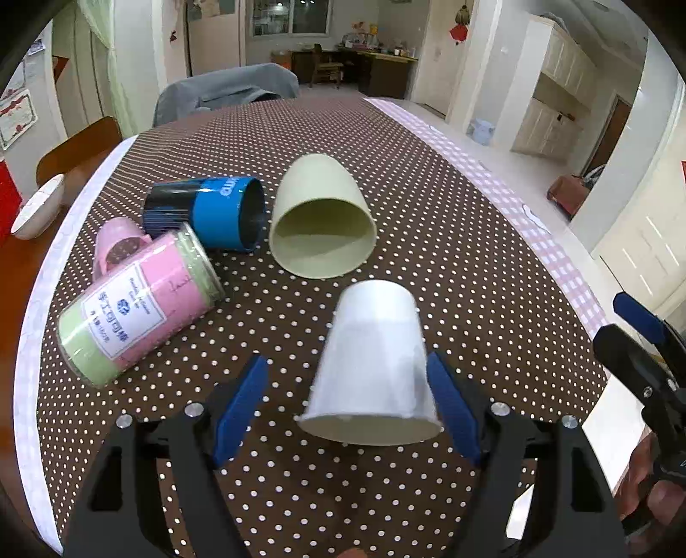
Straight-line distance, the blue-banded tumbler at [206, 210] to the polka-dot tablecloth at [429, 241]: 21.0 cm.
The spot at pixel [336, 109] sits 49.8 cm from the camera.
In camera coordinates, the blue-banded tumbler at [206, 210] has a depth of 17.7 cm.
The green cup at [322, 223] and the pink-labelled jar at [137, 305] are 16.6 cm apart.
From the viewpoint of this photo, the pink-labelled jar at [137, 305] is 12.6 cm away.
